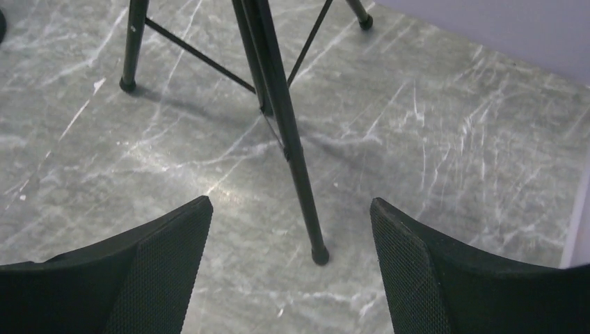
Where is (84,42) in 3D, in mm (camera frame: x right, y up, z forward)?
(-298, 170, 412)

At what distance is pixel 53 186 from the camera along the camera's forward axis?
1.170ft

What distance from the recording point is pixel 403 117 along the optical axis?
1.264 ft

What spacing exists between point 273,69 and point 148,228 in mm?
113

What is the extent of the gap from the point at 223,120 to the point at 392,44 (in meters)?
0.252

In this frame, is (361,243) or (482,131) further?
(482,131)

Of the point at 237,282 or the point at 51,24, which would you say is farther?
the point at 51,24

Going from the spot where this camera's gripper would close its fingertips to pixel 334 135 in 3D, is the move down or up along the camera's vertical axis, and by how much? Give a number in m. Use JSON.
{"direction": "up", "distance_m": 0.056}

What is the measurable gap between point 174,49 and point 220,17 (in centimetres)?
8.1

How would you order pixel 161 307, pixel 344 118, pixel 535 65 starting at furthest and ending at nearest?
pixel 535 65 → pixel 344 118 → pixel 161 307

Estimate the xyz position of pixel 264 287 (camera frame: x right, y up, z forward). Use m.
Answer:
(-0.040, -0.133, 0.328)

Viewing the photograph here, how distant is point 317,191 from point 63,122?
33.3 centimetres

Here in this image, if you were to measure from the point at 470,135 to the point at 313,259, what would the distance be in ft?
0.822

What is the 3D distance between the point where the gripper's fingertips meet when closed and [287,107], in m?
0.072

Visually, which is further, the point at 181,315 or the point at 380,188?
the point at 380,188

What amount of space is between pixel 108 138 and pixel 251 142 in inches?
7.05

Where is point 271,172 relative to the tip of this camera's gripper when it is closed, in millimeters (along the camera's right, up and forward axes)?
(-29, 10, 215)

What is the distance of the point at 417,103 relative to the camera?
15.39 inches

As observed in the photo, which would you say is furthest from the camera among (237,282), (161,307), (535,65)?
(535,65)

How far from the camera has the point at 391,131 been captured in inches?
14.95

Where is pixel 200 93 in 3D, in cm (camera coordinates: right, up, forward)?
(-13.1, 9.4, 39.2)

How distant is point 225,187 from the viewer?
358mm

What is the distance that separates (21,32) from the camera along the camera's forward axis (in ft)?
1.365

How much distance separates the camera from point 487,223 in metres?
0.350

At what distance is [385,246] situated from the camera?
4.88 inches

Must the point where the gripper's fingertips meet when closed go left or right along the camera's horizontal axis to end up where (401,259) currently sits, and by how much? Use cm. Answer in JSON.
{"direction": "right", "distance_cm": 4.1}

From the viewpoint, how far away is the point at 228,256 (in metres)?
0.337
